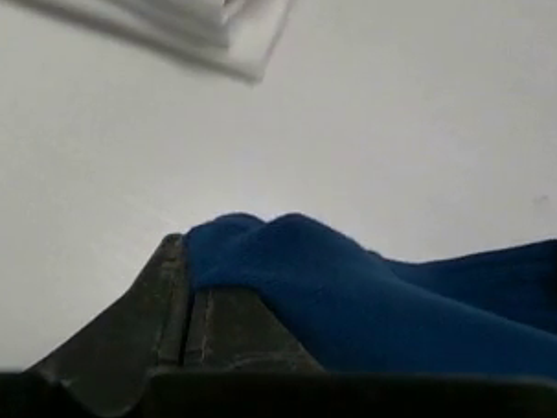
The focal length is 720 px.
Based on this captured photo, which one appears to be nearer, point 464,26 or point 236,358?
point 236,358

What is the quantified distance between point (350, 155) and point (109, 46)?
18.6 centimetres

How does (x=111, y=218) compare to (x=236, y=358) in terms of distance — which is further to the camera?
(x=111, y=218)

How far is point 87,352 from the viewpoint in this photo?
0.086 metres

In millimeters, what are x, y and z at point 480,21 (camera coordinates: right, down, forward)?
(151, -141, 545)

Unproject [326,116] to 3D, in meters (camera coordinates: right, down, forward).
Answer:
(0.033, -0.065, 0.508)

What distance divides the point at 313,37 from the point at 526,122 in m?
0.165

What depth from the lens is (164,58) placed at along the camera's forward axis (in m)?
0.503

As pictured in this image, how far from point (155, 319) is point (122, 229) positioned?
380 millimetres

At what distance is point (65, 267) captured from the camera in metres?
0.457

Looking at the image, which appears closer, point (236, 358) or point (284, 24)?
point (236, 358)

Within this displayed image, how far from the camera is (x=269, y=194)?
48.8 centimetres

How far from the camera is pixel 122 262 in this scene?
1.516ft

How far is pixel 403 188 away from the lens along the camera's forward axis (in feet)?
1.645

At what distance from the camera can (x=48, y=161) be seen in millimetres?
473

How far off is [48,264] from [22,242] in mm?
23

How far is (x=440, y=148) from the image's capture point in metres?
0.513

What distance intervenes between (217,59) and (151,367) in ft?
1.428

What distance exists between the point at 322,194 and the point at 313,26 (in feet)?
0.419

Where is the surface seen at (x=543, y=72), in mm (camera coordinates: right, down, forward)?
(195, -101, 541)

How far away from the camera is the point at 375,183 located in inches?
19.68
